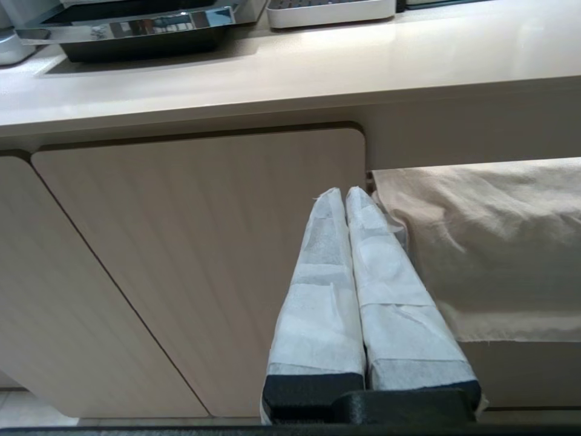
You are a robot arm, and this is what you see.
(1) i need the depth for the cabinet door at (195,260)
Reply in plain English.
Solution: The estimated depth of the cabinet door at (195,260) from the camera is 610 mm.
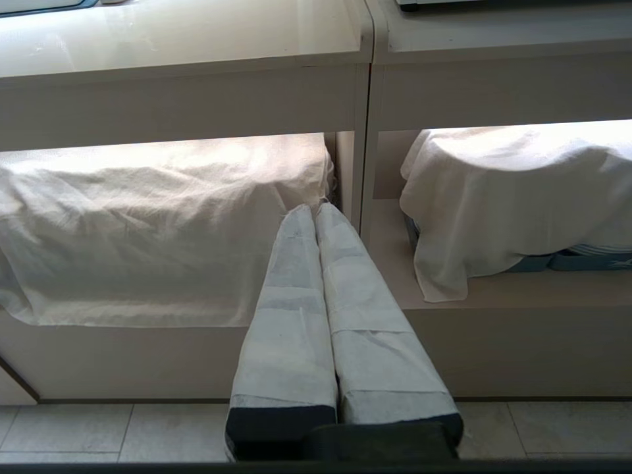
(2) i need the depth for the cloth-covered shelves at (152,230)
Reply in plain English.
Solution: The estimated depth of the cloth-covered shelves at (152,230) from the camera is 823 mm.
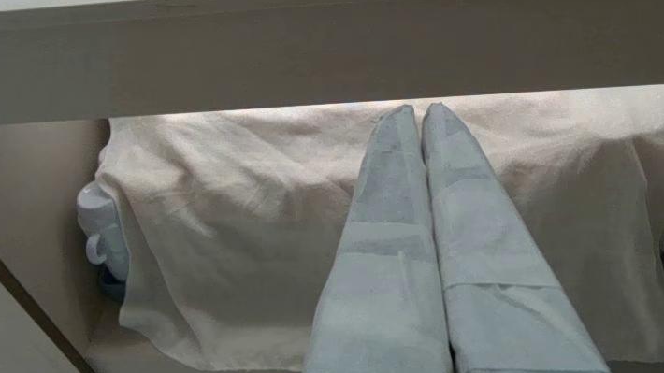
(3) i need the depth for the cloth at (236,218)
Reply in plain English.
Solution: The estimated depth of the cloth at (236,218) from the camera is 765 mm.
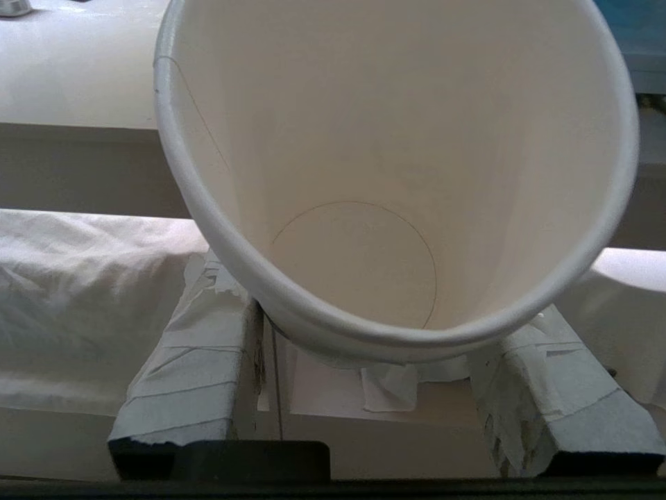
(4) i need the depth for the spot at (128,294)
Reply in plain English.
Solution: The estimated depth of the spot at (128,294) from the camera is 691 mm.
